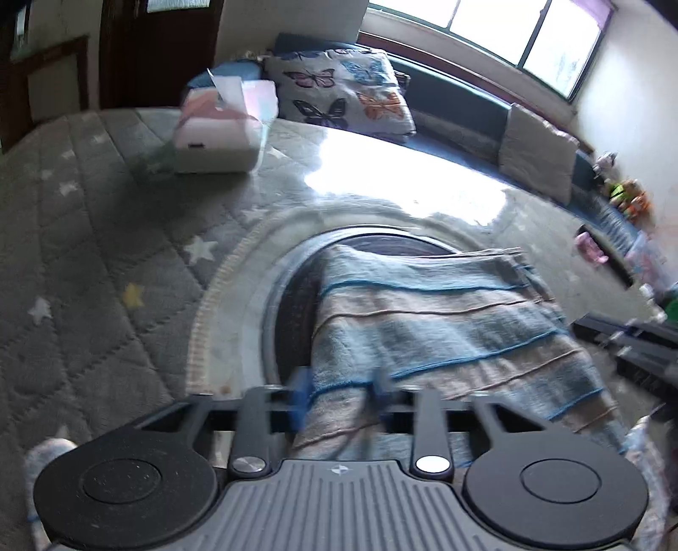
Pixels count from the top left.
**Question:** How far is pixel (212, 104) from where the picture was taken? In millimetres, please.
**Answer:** It's about 242 millimetres away.

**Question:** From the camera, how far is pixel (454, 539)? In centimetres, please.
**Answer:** 3.8 centimetres from the camera.

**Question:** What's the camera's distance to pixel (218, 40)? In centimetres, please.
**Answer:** The camera is 121.7 centimetres from pixel (218, 40).

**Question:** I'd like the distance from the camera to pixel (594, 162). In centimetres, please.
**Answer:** Close to 168.5 centimetres.

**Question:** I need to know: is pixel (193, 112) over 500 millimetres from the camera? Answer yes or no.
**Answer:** no

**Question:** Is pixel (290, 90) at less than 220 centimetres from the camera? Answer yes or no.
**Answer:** yes

